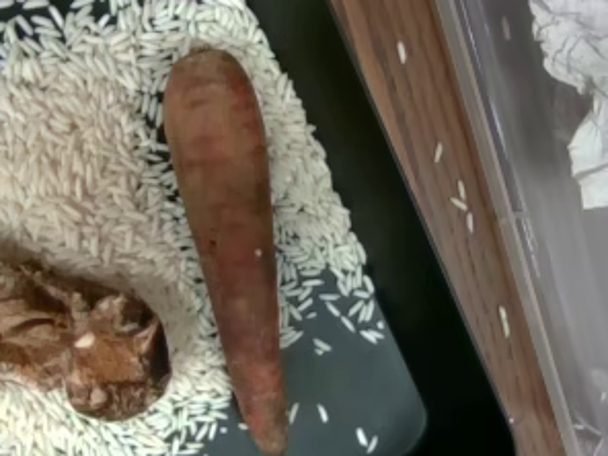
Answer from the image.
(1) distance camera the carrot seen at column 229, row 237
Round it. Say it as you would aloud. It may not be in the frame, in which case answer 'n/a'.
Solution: Eighteen centimetres.
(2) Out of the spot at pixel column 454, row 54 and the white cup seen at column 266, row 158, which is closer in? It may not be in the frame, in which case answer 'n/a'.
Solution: n/a
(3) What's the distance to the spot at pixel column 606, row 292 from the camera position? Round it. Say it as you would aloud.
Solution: Twenty-four centimetres.
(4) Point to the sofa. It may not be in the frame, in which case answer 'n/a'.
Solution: n/a
